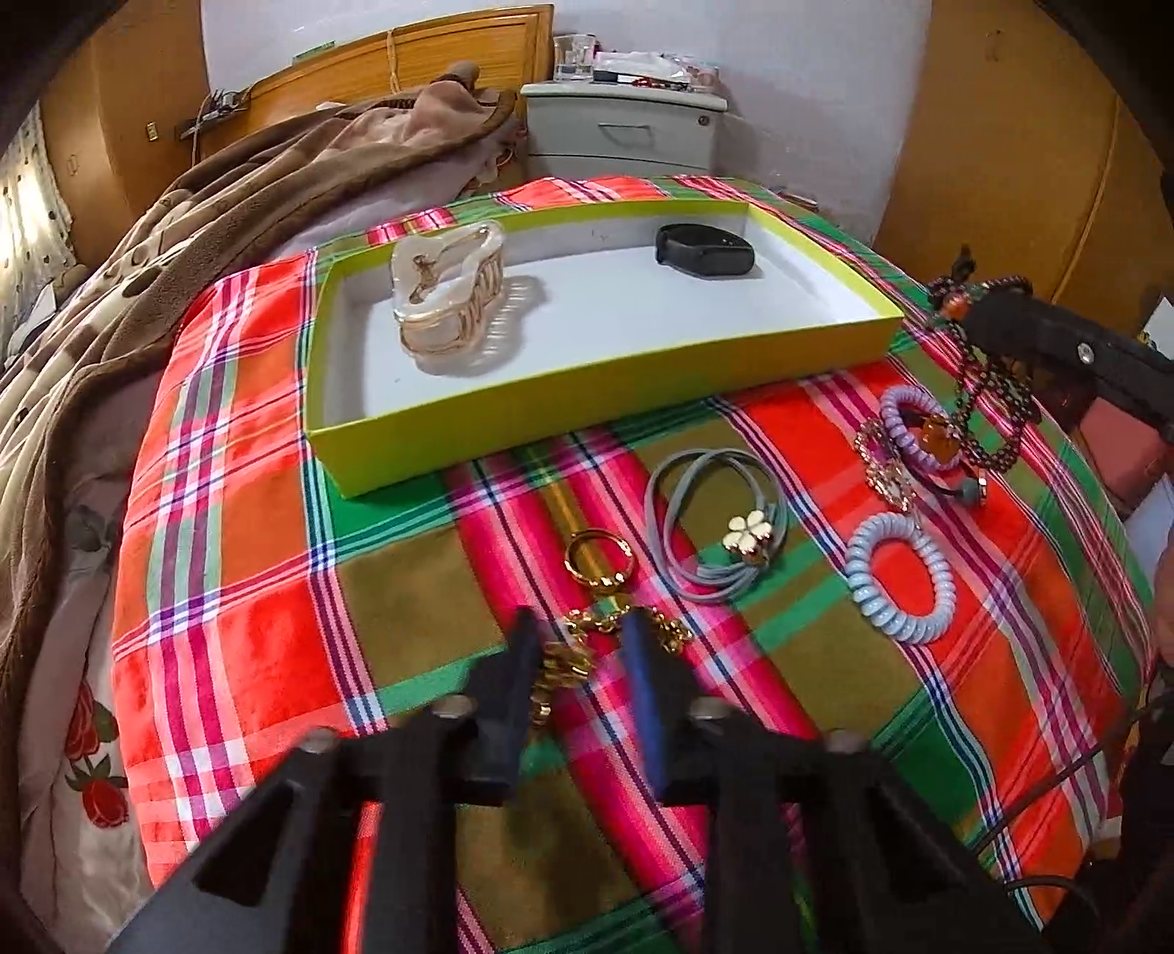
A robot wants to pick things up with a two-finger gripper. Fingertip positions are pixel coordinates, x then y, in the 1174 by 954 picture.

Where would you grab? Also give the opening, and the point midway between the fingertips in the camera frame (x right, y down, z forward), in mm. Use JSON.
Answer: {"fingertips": [[743, 611], [752, 495]], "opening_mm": 43, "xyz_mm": [54, 14, 136]}

